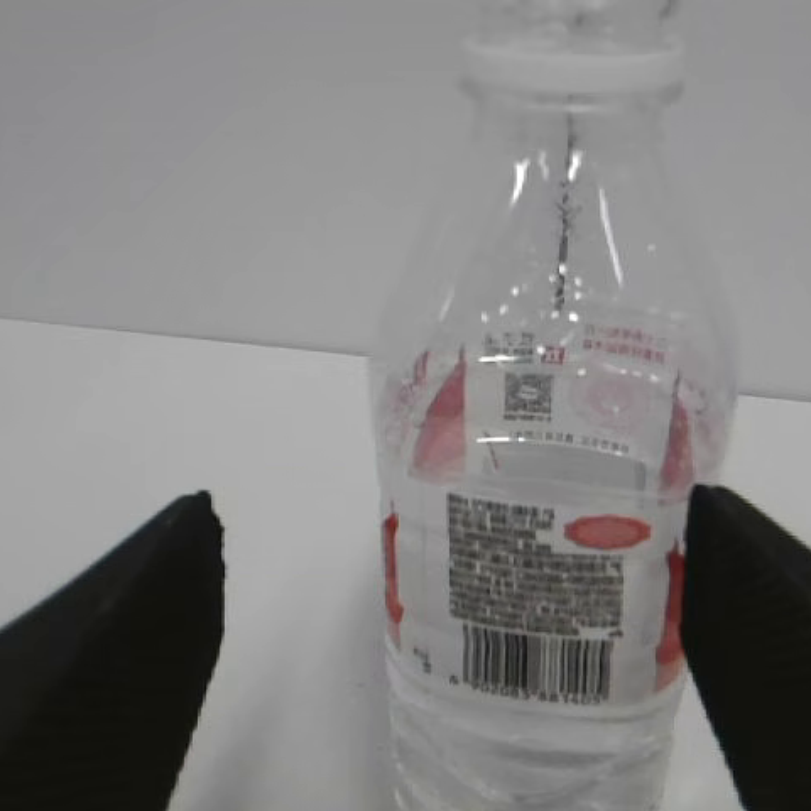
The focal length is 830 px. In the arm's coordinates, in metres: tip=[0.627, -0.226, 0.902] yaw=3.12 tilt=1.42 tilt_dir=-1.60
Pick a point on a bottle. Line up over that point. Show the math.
Bottle: pixel (556, 490)
Going straight down, the gripper lands: below the picture
Error right in the picture ~ 0.019 m
Error up in the picture ~ 0.015 m
Picture right, in the arm's axes = (cos(yaw), sin(yaw)) = (cos(3.12), sin(3.12)) = (-1.000, 0.022)
Picture up, in the arm's axes = (-sin(yaw), cos(yaw)) = (-0.022, -1.000)
Move = error right * picture right + error up * picture up = 0.019 * (-1.000, 0.022) + 0.015 * (-0.022, -1.000) = (-0.019, -0.015) m
New position = tip + move = (0.627, -0.226) + (-0.019, -0.015) = (0.608, -0.241) m
Length of the move = sqrt((-0.019)**2 + (-0.015)**2) = 0.024 m
Lined up already (within 0.02 m)? 0.024 >= 0.02, so no
